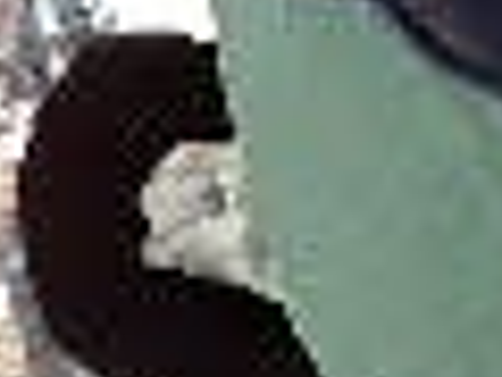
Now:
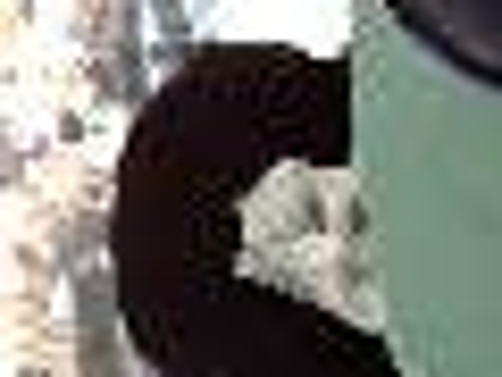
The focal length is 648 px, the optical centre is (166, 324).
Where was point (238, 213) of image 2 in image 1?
[141, 200]
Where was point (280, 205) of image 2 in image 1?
[182, 189]
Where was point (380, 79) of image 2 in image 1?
[256, 59]
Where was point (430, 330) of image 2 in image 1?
[333, 298]
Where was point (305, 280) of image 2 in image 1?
[221, 258]
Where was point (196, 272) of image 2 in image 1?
[122, 268]
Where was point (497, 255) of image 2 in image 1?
[383, 220]
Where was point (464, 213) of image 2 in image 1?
[348, 183]
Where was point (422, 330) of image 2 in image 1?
[326, 299]
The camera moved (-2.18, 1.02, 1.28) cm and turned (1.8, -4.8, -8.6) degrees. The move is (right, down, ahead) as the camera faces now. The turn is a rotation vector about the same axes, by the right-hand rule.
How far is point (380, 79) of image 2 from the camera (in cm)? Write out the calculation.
Same point in image 1: (256, 59)
Lens distortion: too large to triangulate
Depth by eye ≈ 41.3 cm
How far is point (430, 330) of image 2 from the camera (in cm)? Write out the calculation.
Same point in image 1: (333, 298)
Lens distortion: too large to triangulate
Depth by eye ≈ 37.6 cm
